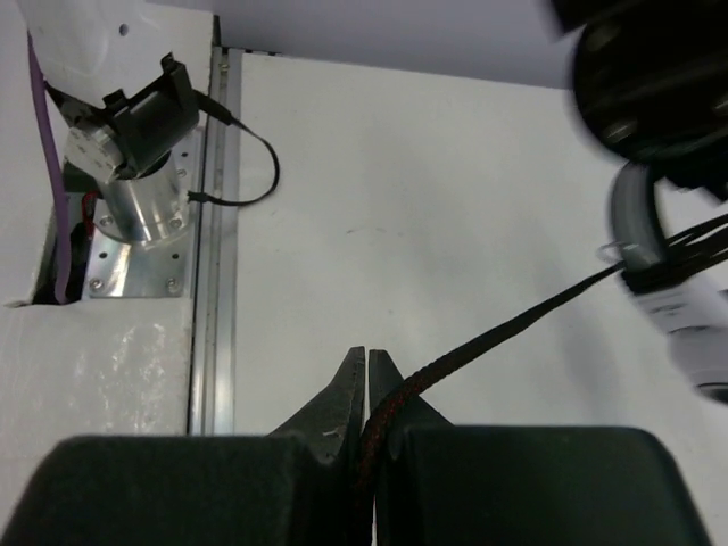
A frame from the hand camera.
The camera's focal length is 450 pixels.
Input: How far is point 437,48 from where the picture was taken? No need to be exact.
Output: 63 cm.
Input: Straight-line distance, point 536,155 to point 69,75? No need to be exact.
Output: 51 cm.
Input: What is the depth value of point 595,415? No need to be exact.
Output: 44 cm.
Input: Point 536,155 is it farther from camera than point 69,75? Answer yes or no.
Output: Yes.
Input: From where this photo was taken, how far away is point 93,385? No need to be exact.
Output: 35 cm.
Input: Now find how far point 595,415 is from point 93,385. No need to be exact.
Output: 45 cm.
Input: How far do you reckon point 174,414 is from point 203,408? No need to be exact.
Output: 2 cm.
Input: How much distance separates the camera from point 174,414? No need to be exact.
Output: 35 cm.
